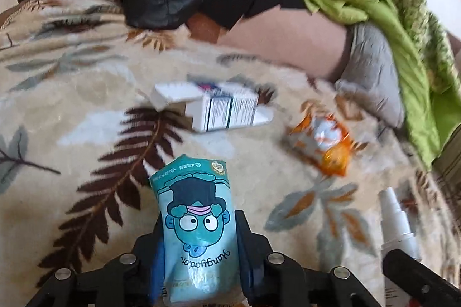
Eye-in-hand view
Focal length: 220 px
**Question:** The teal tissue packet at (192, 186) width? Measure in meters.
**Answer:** approx. 0.035 m

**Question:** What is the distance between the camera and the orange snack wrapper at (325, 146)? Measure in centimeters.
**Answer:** approx. 20.5 cm

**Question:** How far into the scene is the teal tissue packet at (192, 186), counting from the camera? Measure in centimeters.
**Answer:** approx. 10.9 cm

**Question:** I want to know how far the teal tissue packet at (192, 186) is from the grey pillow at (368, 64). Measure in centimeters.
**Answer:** approx. 63.4 cm

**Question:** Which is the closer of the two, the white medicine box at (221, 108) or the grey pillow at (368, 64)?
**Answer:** the white medicine box

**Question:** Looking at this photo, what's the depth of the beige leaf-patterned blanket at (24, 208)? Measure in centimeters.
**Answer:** approx. 11.2 cm

